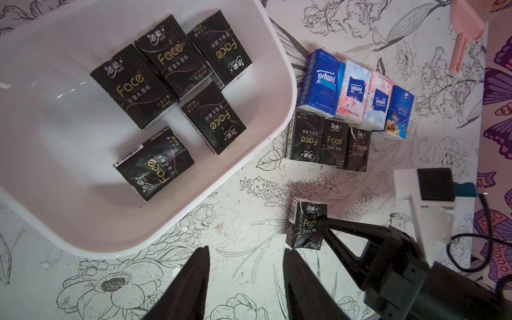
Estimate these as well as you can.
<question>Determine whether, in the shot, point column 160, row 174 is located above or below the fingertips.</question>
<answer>Above</answer>
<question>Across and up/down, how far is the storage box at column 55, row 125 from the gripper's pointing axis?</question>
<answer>186 mm left / 35 mm up</answer>
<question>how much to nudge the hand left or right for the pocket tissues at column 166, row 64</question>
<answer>81 mm left</answer>
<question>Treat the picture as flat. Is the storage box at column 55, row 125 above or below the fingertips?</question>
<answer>Above</answer>
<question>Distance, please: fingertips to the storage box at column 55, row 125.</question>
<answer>217 mm</answer>
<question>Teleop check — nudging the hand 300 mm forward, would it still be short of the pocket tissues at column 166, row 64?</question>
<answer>No</answer>
